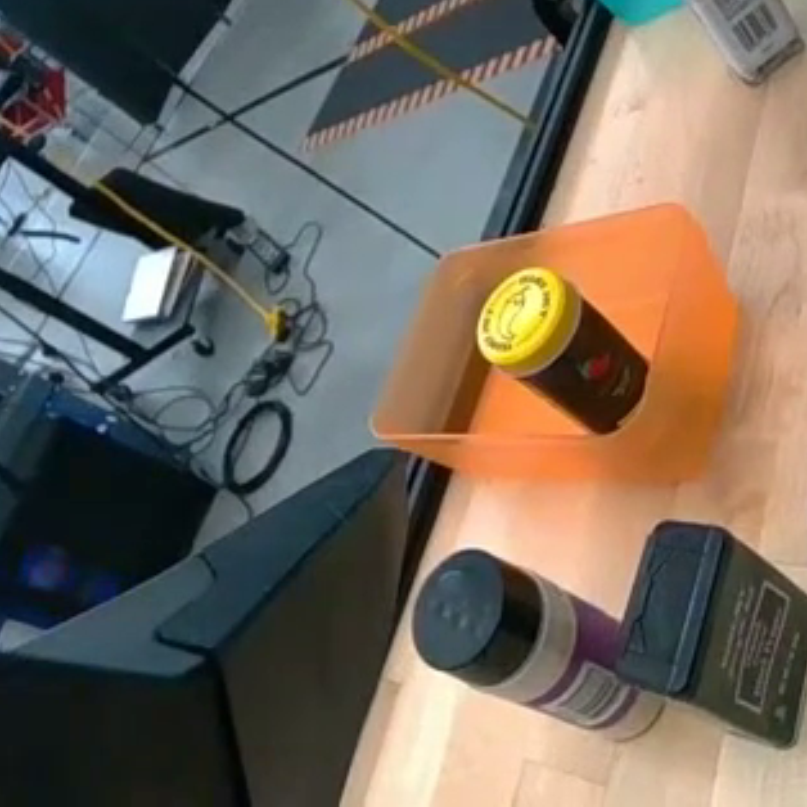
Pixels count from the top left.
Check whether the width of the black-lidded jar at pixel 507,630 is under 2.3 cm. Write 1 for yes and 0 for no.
0

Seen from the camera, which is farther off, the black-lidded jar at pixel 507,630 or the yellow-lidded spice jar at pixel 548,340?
yellow-lidded spice jar

